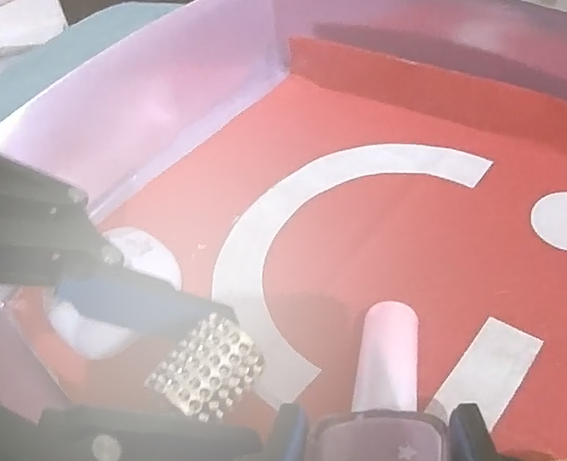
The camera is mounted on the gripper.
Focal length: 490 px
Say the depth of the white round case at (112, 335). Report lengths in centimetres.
15.5 cm
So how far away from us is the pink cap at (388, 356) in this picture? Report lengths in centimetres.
12.5 cm
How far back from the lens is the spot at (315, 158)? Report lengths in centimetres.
22.5 cm
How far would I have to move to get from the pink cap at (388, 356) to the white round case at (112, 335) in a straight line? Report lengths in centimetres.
9.1 cm
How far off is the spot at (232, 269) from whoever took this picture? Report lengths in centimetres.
18.8 cm
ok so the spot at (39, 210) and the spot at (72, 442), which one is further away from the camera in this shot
The spot at (39, 210)
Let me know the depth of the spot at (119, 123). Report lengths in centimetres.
23.2 cm
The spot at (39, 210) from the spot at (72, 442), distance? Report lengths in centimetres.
7.7 cm
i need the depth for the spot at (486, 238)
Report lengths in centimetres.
17.1 cm
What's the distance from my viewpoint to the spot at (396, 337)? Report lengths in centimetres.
13.0 cm
